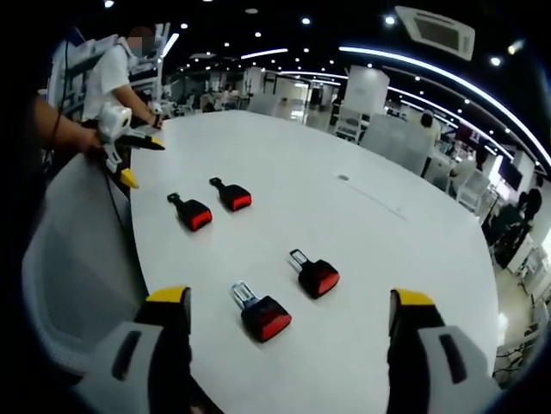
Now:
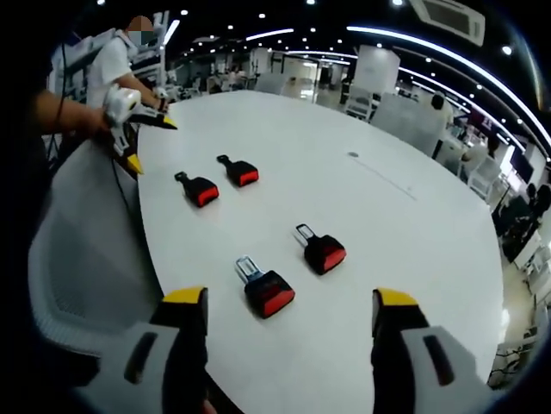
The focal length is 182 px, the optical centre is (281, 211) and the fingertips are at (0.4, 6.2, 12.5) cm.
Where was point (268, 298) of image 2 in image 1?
[266, 323]
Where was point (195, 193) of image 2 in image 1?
[189, 216]
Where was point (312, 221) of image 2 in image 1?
[305, 245]
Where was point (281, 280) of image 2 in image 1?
[278, 305]
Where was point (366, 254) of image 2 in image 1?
[359, 276]
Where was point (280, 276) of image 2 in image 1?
[276, 301]
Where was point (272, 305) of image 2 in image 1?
[269, 330]
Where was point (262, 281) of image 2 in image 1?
[258, 306]
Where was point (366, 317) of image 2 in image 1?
[361, 336]
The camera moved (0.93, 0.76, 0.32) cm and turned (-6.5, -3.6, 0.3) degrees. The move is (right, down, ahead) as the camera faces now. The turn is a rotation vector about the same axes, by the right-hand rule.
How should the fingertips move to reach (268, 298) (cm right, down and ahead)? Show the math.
In image 1: (266, 323)
Lens distortion: too large to triangulate
Depth by eye ≈ 19.3 cm
Right of the camera ≈ -1.4 cm
Down from the camera ≈ 10.1 cm
Offset = (right, down, depth) − fingertips = (-1.4, 10.1, 19.3) − (0.4, 6.2, 12.5) = (-1.8, 3.9, 6.8) cm
Would closing now pinch that exact spot? no
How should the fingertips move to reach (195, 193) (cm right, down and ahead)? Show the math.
In image 1: (189, 216)
Lens distortion: small
Corrected for the turn = (189, 216) rotated by (6.5, 3.6, -0.3) degrees = (203, 196)
Parallax in x = 203 − 195 = 8 px, too small to triangulate
Depth by eye ≈ 30.4 cm
Right of the camera ≈ -15.5 cm
Down from the camera ≈ -3.2 cm
Offset = (right, down, depth) − fingertips = (-15.5, -3.2, 30.4) − (0.4, 6.2, 12.5) = (-15.9, -9.4, 17.9) cm
Would closing now pinch that exact spot? no
